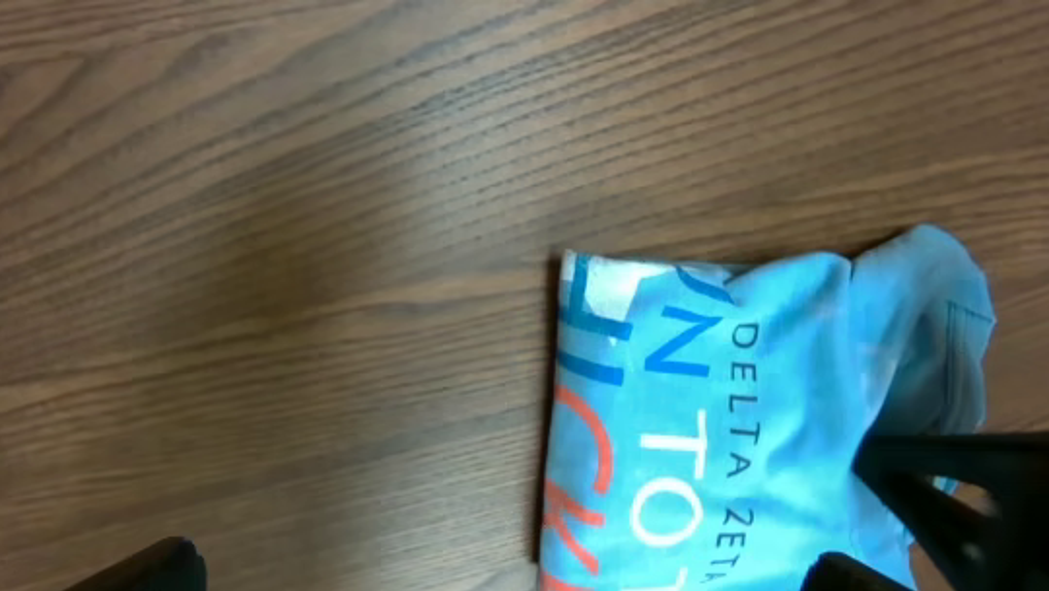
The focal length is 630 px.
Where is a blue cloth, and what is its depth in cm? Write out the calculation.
Position in the image: (735, 368)
Edges: (549, 446), (983, 412)
Span in the image = √((983 - 549)² + (446 - 412)²) = 435 px
Physical span ≈ 21.9 cm
Distance from the camera = focal length × physical span / span in the image = 630 × 21.9 / 435 = 31.7 cm
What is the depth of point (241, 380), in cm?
29.6
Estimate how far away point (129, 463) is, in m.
0.297
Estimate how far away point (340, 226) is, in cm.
28.6
